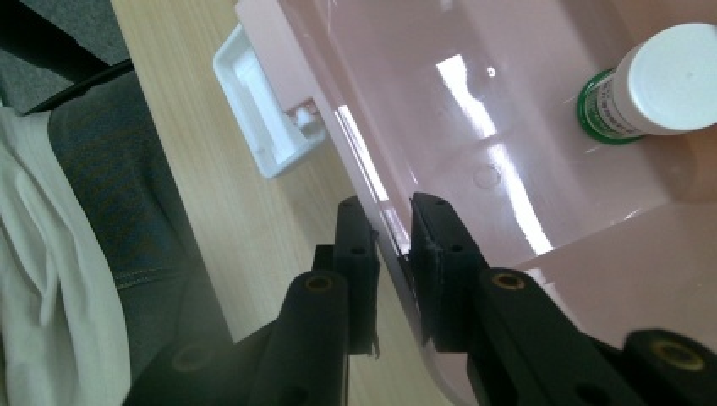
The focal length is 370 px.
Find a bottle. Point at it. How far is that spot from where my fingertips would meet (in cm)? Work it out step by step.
Where the fingertips would meet: pixel (386, 224), depth ~ 11.2 cm
Bottle: pixel (650, 97), depth ~ 13.8 cm
Forward = object depth - fingertip depth = 13.8 - 11.2 = 2.6 cm
Right of the fingertips ~ 10.2 cm
Down from the fingertips ~ -4.6 cm
Total distance = sqrt(forward**2 + right**2 + down**2) = sqrt(2.6**2 + 10.2**2 + (-4.6)**2) = 11.5 cm
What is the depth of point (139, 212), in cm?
31.8
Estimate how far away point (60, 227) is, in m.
0.307
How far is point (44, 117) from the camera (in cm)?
33.6
